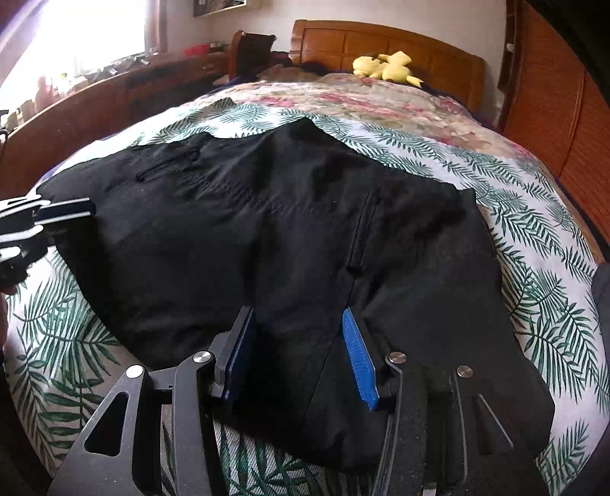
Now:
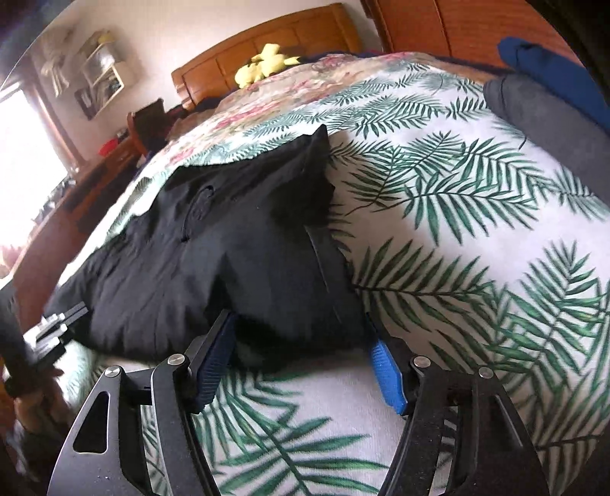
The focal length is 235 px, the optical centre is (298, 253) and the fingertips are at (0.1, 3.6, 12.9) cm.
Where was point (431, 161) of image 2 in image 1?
[548, 303]
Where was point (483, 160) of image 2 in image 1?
[574, 326]
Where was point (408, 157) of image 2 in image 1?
[536, 287]
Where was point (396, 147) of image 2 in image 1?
[528, 267]
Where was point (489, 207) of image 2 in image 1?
[566, 373]
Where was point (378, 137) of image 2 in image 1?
[514, 243]
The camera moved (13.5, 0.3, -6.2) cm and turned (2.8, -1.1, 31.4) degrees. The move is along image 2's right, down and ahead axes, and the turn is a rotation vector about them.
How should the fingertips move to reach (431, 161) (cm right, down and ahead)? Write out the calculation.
Same point in image 1: (548, 303)
Lens distortion: too large to triangulate
Depth by eye ≈ 19.8 cm
Right of the camera ≈ 13.4 cm
Down from the camera ≈ -9.3 cm
Offset = (right, down, depth) − fingertips = (13.4, -9.3, 19.8) − (0.1, 3.6, 12.9) = (13.3, -12.9, 6.9) cm
Between the fingers? no
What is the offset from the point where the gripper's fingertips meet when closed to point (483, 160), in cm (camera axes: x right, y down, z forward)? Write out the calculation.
Same point in image 1: (574, 326)
Lens distortion: too large to triangulate
Depth by eye ≈ 16.2 cm
Right of the camera ≈ 18.1 cm
Down from the camera ≈ -9.1 cm
Offset = (right, down, depth) − fingertips = (18.1, -9.1, 16.2) − (0.1, 3.6, 12.9) = (18.0, -12.7, 3.3) cm
Between the fingers? no
